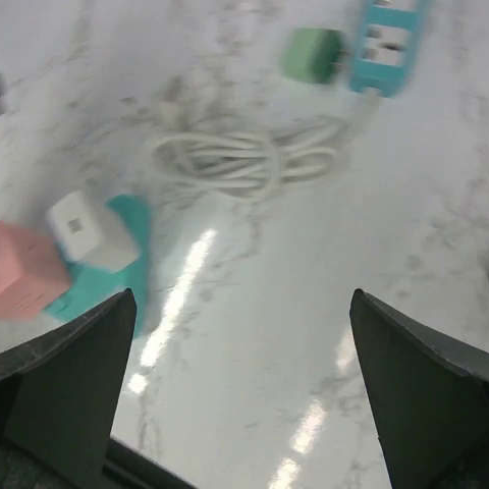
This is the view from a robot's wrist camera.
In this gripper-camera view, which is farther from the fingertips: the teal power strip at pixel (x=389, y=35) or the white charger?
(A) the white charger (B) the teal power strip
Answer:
(B) the teal power strip
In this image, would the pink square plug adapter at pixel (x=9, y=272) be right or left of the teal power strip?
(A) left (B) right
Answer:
(A) left
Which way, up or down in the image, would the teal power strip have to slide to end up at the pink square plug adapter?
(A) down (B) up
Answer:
(A) down
